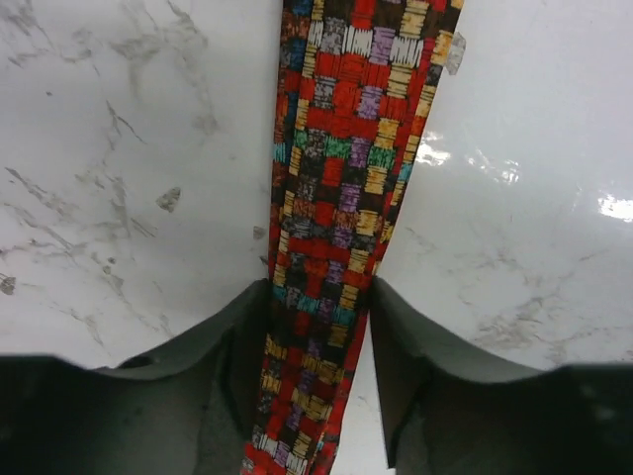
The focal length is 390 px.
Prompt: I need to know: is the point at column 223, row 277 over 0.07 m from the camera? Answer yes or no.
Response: yes

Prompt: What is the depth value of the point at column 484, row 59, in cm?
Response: 11.3 cm

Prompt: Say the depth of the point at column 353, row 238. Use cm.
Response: 12.6 cm

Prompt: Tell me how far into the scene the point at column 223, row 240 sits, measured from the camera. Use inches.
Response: 5.7 in

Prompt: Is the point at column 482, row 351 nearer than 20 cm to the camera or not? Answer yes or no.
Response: yes

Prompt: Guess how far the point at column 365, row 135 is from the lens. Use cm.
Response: 11.2 cm

